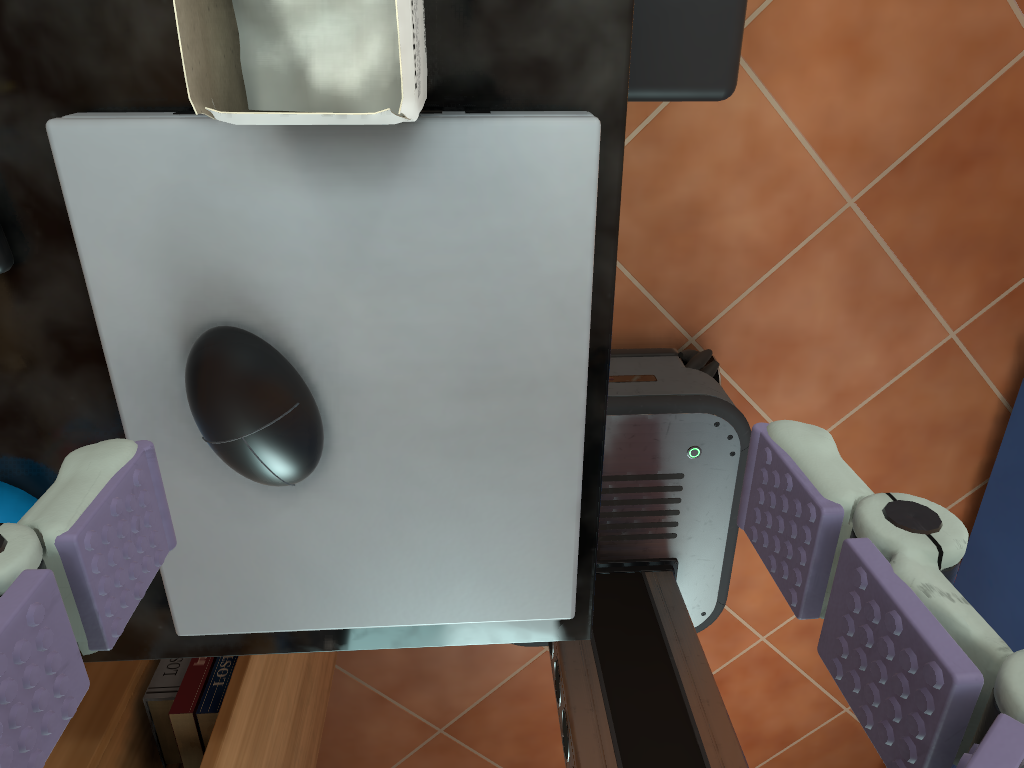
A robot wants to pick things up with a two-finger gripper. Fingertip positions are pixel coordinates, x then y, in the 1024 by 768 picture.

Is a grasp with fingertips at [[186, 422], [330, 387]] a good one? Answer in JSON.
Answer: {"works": true}

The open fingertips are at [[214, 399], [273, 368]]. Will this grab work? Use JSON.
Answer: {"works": false, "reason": "too_narrow"}

